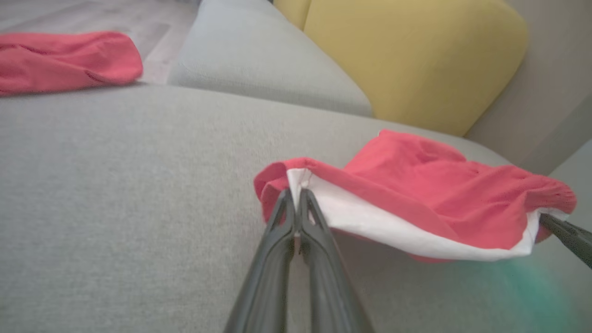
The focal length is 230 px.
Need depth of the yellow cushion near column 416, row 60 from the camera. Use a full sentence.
Seen from the camera, the yellow cushion near column 416, row 60 lies at a depth of 591 mm.

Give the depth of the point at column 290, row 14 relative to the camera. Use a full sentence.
The estimated depth of the point at column 290, row 14 from the camera is 1612 mm.

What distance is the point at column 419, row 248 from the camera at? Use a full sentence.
Along the camera's viewing axis, the point at column 419, row 248 is 126 mm out.

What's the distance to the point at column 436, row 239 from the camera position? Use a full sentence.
The estimated depth of the point at column 436, row 239 from the camera is 127 mm.

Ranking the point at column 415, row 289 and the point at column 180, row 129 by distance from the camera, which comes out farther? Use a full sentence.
Of the two, the point at column 415, row 289 and the point at column 180, row 129, the farther is the point at column 180, row 129.

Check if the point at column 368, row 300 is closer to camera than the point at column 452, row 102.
Yes.

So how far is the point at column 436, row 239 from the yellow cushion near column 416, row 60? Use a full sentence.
From the point at column 436, row 239 to the yellow cushion near column 416, row 60 it is 626 mm.

